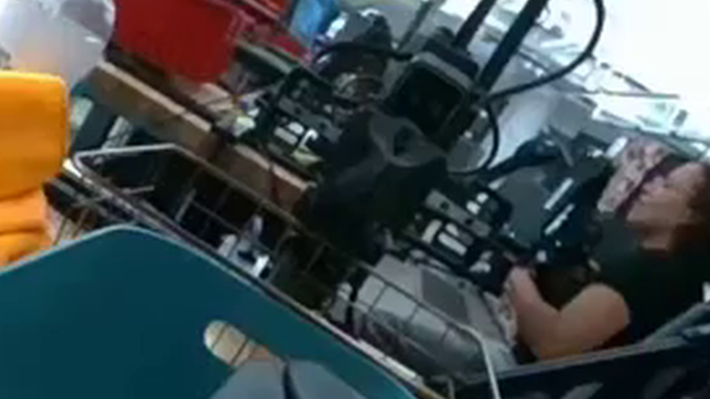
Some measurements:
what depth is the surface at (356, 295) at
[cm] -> Somewhere near 77.0 centimetres.
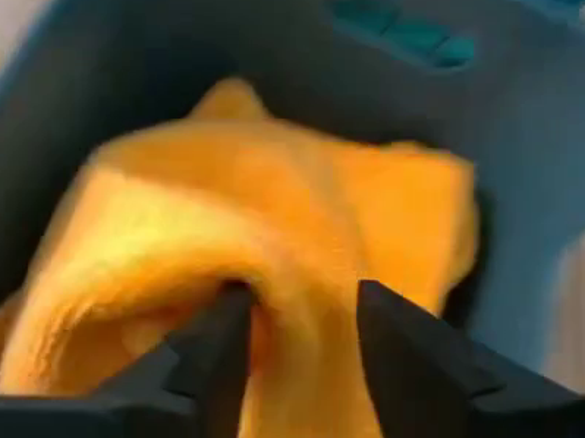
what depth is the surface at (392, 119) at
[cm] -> Somewhere near 22.4 centimetres.
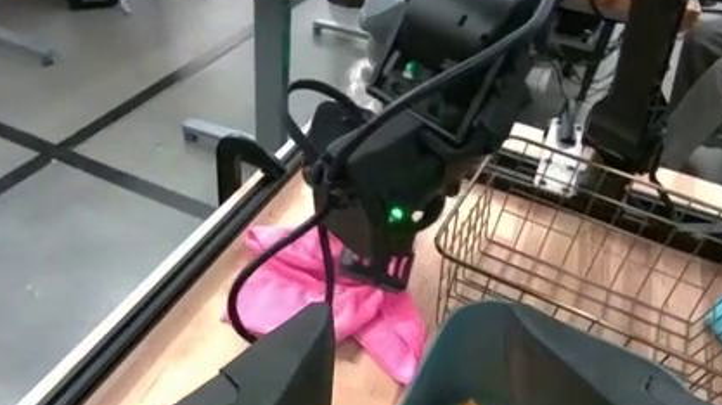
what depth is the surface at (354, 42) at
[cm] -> Somewhere near 307.5 centimetres.
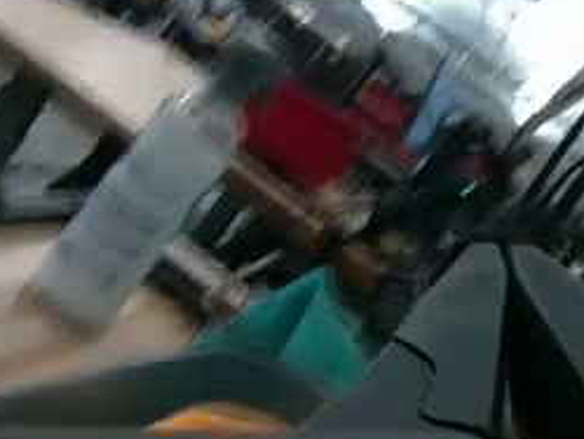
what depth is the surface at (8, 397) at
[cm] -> Somewhere near 29.4 centimetres.
